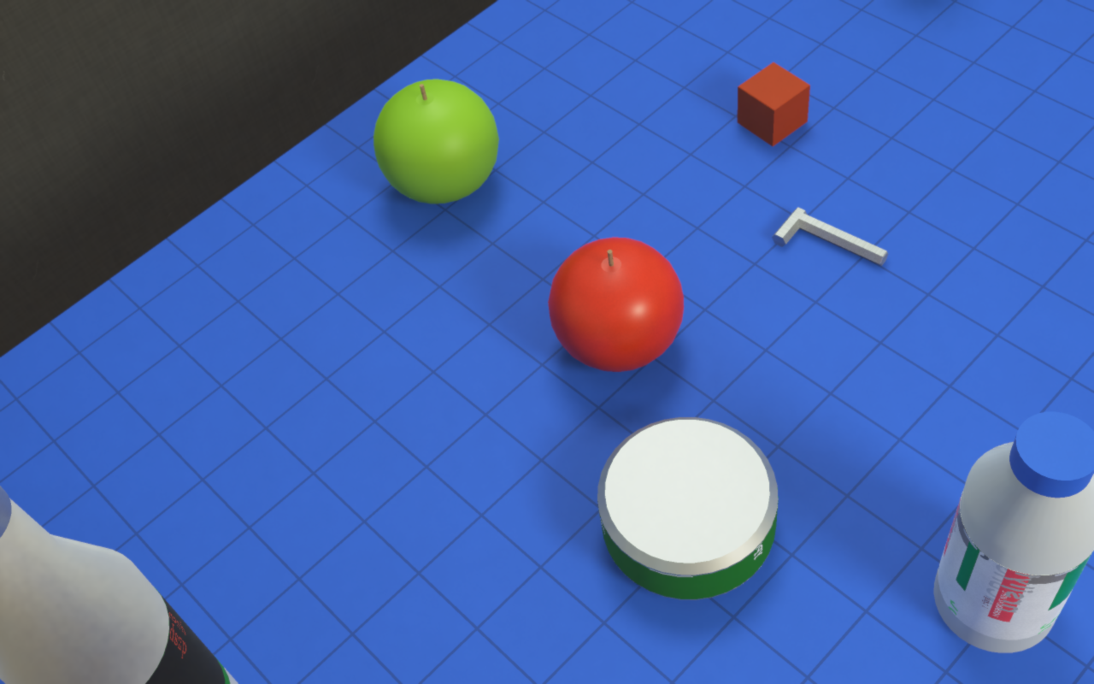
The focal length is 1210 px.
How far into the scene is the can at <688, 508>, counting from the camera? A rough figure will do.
56 centimeters
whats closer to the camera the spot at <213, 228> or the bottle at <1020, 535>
the bottle at <1020, 535>
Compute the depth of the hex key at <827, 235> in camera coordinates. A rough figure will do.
69 centimeters
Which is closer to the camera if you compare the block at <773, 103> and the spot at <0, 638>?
the spot at <0, 638>
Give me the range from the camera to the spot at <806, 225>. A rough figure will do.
69 centimeters
